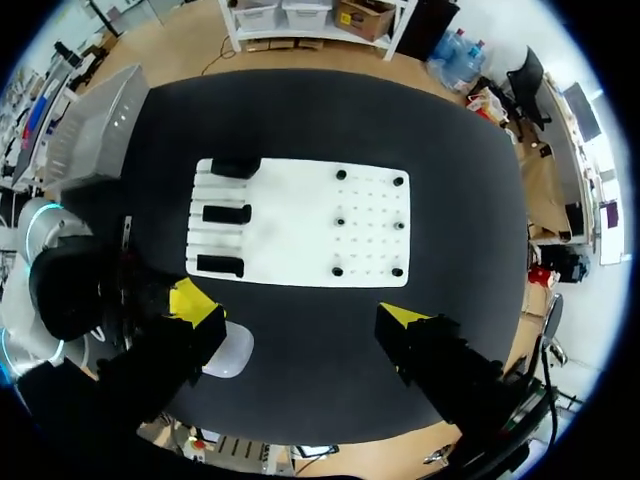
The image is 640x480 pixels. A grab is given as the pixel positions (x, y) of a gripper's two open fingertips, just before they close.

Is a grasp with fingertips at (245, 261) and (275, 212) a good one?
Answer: No

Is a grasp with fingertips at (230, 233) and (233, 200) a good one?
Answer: Yes

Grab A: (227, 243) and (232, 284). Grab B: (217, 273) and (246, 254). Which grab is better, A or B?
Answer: A

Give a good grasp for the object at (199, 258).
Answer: [[225, 279], [226, 247]]

